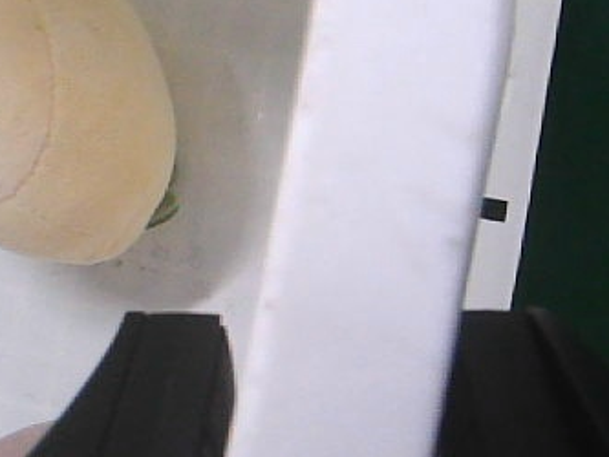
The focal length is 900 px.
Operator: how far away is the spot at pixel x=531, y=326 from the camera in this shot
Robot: 11 centimeters.
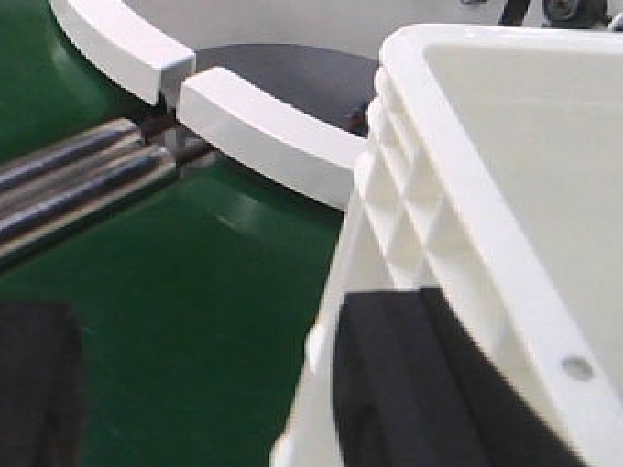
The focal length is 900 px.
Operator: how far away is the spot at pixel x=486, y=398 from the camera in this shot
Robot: 10 centimeters.
